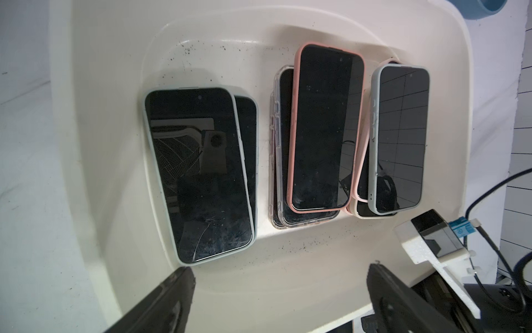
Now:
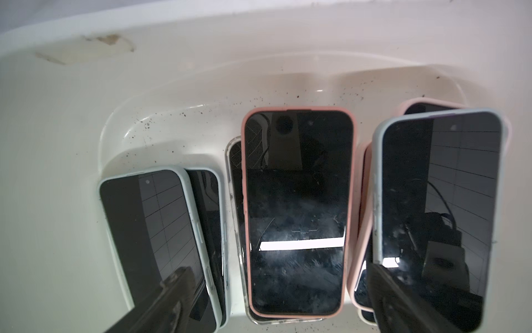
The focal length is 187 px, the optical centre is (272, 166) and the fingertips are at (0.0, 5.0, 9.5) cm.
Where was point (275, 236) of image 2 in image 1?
[312, 142]
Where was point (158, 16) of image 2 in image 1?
out of view
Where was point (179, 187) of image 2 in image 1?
[229, 105]
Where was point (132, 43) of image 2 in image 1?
out of view
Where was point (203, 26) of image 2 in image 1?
out of view
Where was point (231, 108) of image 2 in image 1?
[264, 51]
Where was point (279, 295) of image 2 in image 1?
[311, 193]
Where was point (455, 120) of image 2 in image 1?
[411, 71]
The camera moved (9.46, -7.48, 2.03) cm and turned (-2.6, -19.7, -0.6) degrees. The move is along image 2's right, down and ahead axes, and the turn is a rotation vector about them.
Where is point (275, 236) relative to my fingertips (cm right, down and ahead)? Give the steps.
Match in image 1: (312, 142)
Lens distortion: small
Corrected for the turn = (312, 142) rotated by (2.6, 19.7, 0.6) degrees = (389, 130)
Shift in x = 389 - 275 = 114 px
Pixels from centre = 389 - 272 = 117 px
Depth = (focal length * move right - pixels from centre * move ahead) / shift = (187 * 9.46 - 117 * 2.03) / 114 = (1769.02 - 237.51) / 114 = 1531.51 / 114 = 13.4 cm
Right of the camera: about 0.1 cm
Down from the camera: about 4.7 cm
Offset = (right, down, depth) - fingertips = (0.1, 4.7, 13.4) - (0.0, 5.0, 9.5) = (0.1, -0.3, 3.9) cm
Would closing now pinch that exact spot? no
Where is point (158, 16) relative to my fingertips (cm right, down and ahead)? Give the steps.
Match in image 1: out of view, so can't triangulate
Estimated depth: about 8.0 cm
Right of the camera: about -5.0 cm
Down from the camera: about -6.0 cm
Offset = (right, down, depth) - fingertips = (-5.0, -6.0, 8.0) - (0.0, 5.0, 9.5) = (-5.0, -11.0, -1.5) cm
Would closing now pinch that exact spot? no
